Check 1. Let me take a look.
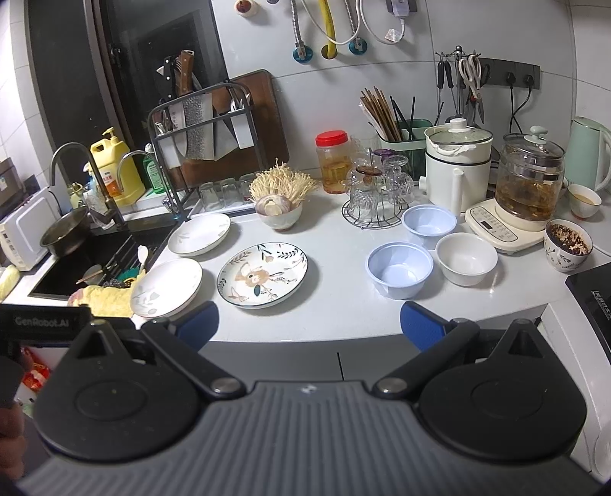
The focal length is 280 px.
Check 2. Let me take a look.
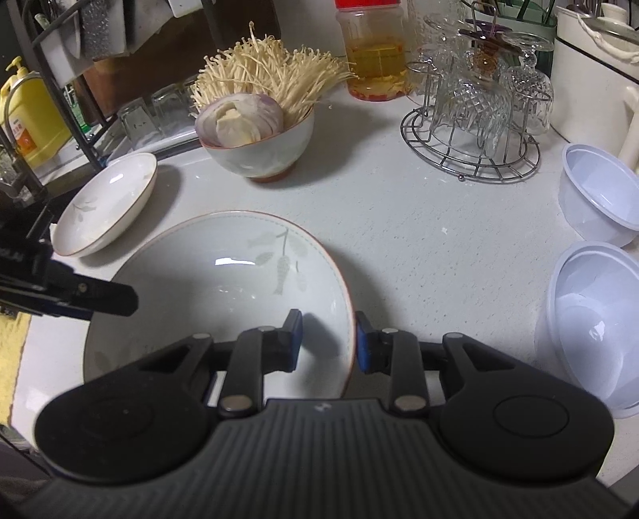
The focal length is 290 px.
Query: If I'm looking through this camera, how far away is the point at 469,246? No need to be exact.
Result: 8 in
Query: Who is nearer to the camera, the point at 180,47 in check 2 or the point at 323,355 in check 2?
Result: The point at 323,355 in check 2
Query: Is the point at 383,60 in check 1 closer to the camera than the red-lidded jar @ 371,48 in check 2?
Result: No
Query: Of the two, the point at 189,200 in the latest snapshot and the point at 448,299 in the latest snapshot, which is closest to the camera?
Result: The point at 448,299 in the latest snapshot
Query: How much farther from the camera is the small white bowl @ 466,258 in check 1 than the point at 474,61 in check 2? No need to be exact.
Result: 12 in
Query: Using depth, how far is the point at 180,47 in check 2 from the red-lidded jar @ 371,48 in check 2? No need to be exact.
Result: 11 in
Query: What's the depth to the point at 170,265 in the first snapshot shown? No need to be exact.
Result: 24 in
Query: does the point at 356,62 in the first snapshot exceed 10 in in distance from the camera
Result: Yes
